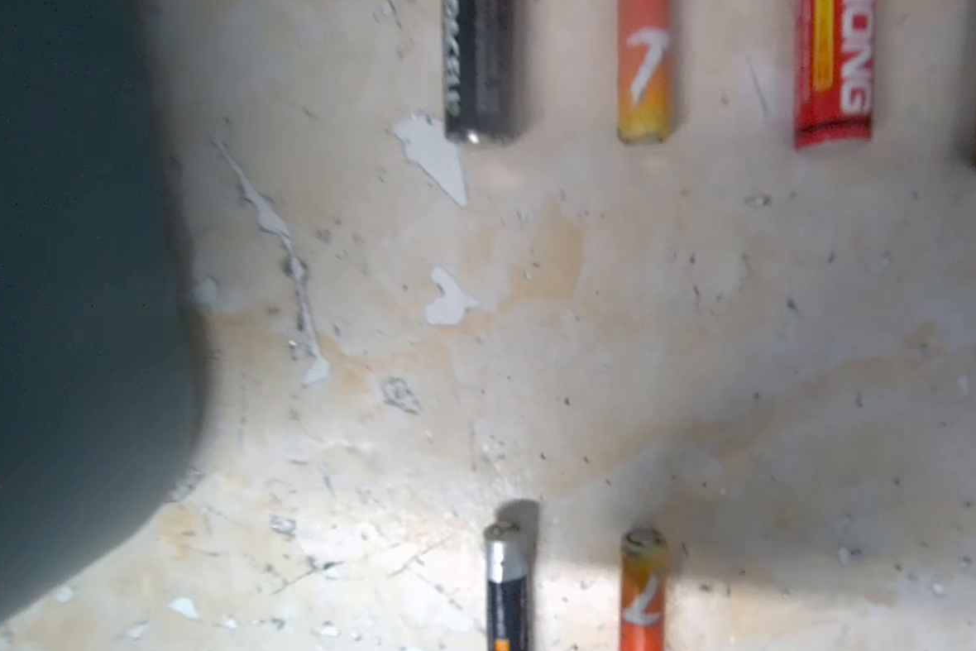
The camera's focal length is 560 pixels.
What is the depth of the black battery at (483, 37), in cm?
10.4
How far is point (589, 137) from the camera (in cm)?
11.3
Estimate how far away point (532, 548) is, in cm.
12.9
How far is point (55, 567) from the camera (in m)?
0.097
